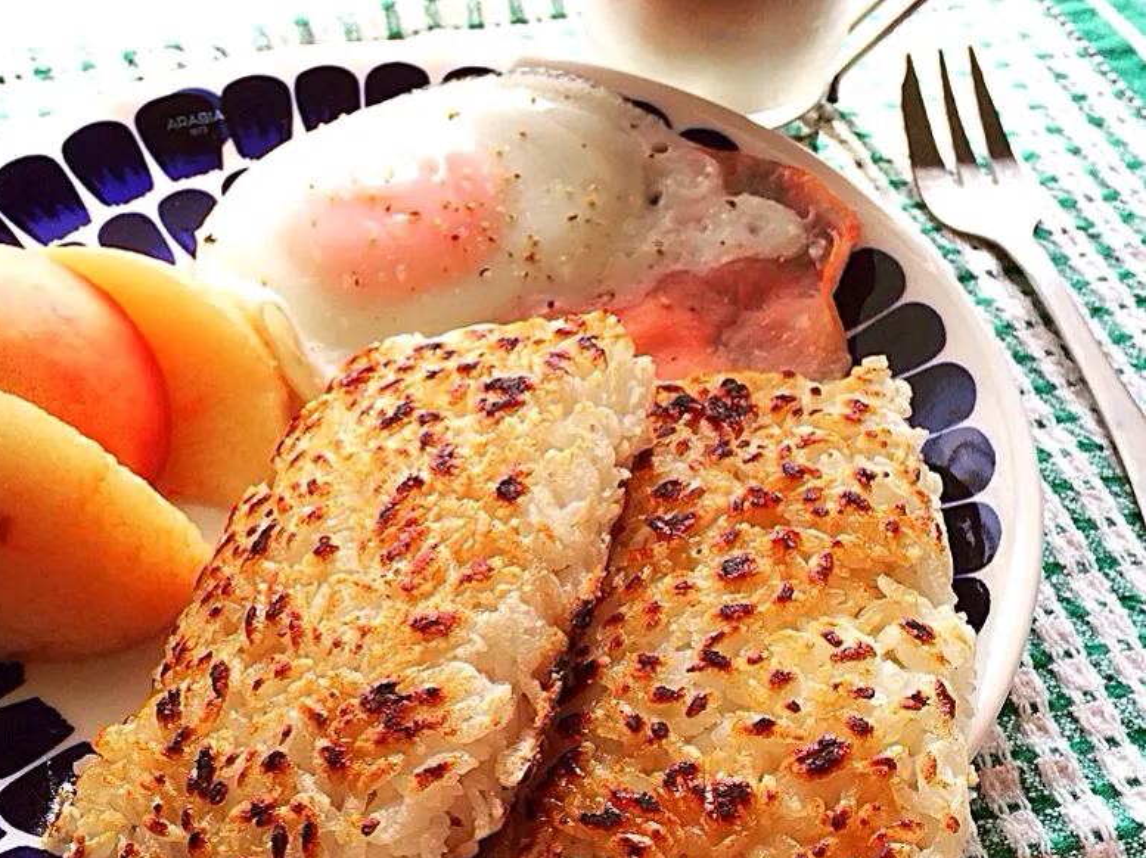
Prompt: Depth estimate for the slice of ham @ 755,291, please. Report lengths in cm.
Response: 43

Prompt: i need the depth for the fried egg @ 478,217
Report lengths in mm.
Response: 435

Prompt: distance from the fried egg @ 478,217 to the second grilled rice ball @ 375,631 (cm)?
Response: 12

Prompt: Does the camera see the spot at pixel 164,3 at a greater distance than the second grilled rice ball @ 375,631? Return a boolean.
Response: True

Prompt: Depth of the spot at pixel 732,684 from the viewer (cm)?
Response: 33

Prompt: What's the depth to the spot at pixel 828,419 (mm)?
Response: 370

